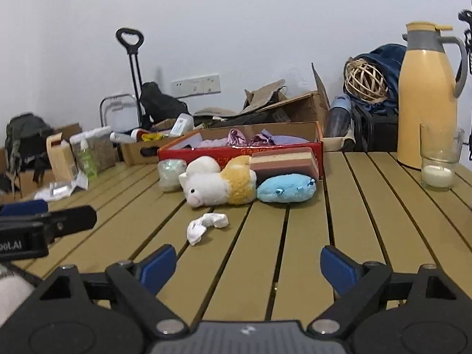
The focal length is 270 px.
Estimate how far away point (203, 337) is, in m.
0.05
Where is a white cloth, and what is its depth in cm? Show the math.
Pixel: (206, 225)
Opposite edges: (186, 237), (225, 214)
Apparent size = √((225 - 186)² + (237 - 214)²) = 45 px
Actual size ≈ 5.9 cm
Depth = focal length · actual size / apparent size = 270 · 5.9 / 45 = 35.4 cm
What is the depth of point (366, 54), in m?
0.89
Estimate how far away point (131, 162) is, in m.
0.73
